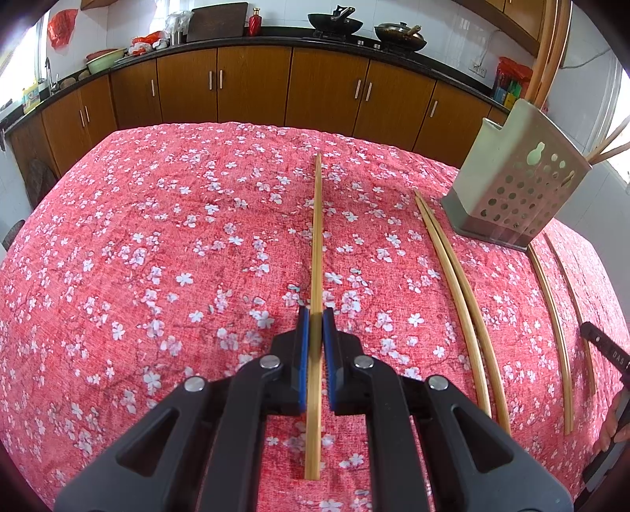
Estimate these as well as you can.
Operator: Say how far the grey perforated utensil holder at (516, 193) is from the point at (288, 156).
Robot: 22.7cm.
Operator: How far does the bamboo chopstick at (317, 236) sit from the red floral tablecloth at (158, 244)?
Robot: 11.3cm.
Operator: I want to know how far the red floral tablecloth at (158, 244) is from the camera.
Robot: 14.3cm.
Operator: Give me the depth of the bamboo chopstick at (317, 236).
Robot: 16.3cm.
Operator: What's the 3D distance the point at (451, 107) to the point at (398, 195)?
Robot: 129.9cm.
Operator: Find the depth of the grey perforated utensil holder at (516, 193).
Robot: 15.5cm.
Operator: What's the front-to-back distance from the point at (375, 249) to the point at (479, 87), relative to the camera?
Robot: 104.9cm.
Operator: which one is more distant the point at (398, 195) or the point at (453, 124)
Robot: The point at (453, 124).
